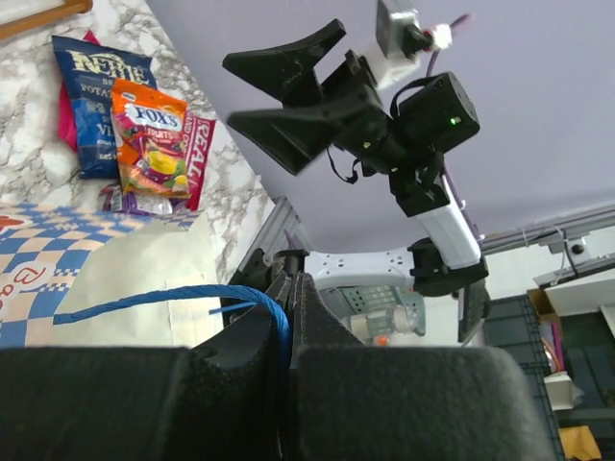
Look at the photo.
what's the gap in depth from the point at (405, 44) to the point at (258, 95)
Measure in centimeters.
Answer: approx. 51.2 centimeters
Distance from camera to the point at (161, 32): does it exceed 35 centimeters?
Answer: yes
Who is nearer to the camera, the point at (306, 410) or the point at (405, 195)?
Answer: the point at (306, 410)
the point at (595, 207) further than 200 centimeters from cam
Answer: no
